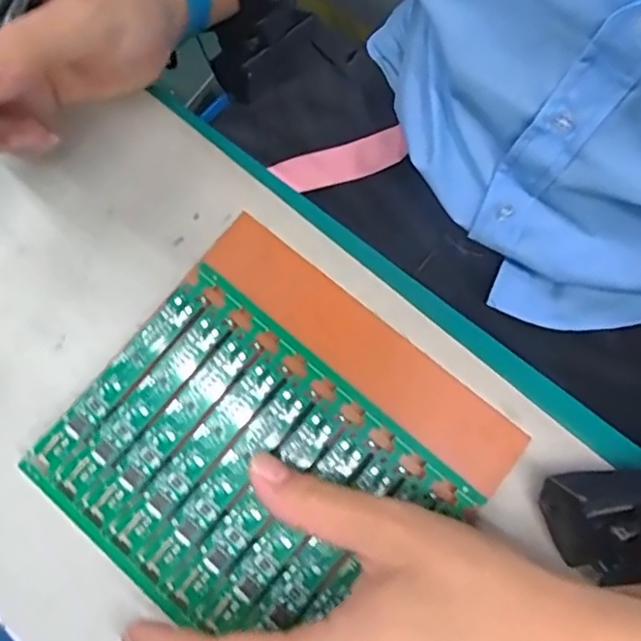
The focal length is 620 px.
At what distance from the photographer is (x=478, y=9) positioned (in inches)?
13.63

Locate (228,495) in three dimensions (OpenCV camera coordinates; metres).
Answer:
(-0.040, 0.075, 0.277)

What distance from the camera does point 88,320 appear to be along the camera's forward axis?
301mm

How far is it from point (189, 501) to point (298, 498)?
6.1 cm

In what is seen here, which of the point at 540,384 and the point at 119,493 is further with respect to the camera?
the point at 540,384

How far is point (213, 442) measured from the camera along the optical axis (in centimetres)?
28.0

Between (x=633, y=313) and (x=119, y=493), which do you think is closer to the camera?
(x=119, y=493)

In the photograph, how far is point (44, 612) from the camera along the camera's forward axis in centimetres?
28.2

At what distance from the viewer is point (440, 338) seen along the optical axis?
0.303 metres

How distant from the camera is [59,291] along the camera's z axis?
0.997 ft

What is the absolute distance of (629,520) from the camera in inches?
9.75

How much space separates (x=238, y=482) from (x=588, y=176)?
27.4 cm

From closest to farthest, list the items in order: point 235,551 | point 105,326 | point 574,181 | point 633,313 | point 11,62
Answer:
point 11,62
point 235,551
point 105,326
point 574,181
point 633,313

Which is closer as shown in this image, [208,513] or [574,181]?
[208,513]

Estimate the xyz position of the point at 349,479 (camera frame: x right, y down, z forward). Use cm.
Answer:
(1.2, 6.8, 27.9)

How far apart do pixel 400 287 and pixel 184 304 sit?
0.108 meters

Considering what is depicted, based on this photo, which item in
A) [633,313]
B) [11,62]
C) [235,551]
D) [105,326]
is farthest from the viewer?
[633,313]

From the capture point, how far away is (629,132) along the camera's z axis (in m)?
0.348

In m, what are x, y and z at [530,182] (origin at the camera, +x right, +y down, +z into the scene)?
(0.140, -0.093, 0.408)

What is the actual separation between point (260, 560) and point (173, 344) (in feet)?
0.330

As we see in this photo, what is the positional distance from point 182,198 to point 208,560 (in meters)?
0.169

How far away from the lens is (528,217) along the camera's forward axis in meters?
0.429

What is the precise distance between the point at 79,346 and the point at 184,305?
0.186ft
